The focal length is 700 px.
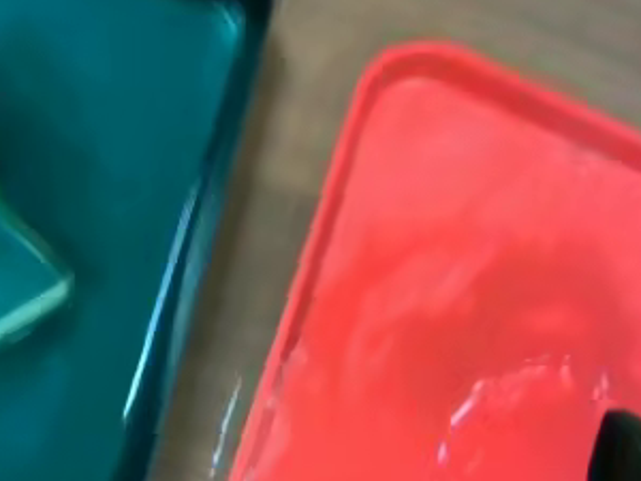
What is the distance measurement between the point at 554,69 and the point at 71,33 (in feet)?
0.846

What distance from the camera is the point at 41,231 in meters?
0.278

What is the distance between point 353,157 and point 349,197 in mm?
21

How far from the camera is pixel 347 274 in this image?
31.9 centimetres

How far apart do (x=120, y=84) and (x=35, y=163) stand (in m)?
0.053

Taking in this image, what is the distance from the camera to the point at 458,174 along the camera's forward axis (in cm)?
35.1

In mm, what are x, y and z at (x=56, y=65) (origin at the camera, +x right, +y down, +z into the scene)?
(-119, -79, 298)

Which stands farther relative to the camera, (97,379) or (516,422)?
(516,422)

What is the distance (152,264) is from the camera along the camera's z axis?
290 mm

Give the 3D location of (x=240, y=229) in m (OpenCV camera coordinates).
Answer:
(-0.036, -0.005, 0.310)

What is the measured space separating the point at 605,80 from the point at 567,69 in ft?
0.080

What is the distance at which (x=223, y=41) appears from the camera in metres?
0.327

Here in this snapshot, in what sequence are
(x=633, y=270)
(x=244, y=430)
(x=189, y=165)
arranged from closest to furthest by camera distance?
(x=244, y=430), (x=189, y=165), (x=633, y=270)

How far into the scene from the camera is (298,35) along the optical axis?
0.346 m

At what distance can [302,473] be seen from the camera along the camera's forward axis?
291mm

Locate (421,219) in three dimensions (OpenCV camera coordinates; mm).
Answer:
(47, -11, 339)

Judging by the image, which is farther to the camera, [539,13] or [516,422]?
[539,13]

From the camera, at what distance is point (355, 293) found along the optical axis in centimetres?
31.8

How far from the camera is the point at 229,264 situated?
304 mm

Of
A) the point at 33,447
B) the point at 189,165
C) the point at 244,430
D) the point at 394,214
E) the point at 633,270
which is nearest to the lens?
the point at 33,447

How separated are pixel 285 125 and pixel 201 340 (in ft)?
0.362

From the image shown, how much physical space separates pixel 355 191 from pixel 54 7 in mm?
164

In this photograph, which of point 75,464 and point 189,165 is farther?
point 189,165
